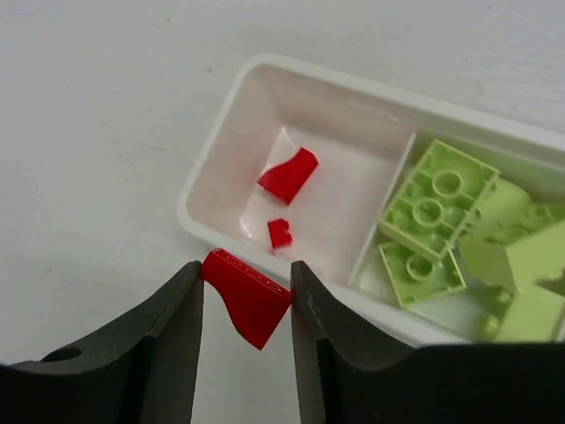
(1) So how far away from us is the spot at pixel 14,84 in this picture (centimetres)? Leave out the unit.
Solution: 33.9
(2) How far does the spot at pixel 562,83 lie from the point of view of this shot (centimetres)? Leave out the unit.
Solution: 24.0
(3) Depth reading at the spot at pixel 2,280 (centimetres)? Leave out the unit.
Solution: 30.2
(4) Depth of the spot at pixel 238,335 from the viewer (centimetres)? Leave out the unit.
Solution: 25.4
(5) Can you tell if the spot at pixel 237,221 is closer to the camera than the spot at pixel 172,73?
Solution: yes
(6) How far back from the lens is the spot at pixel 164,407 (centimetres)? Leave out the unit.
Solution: 8.3
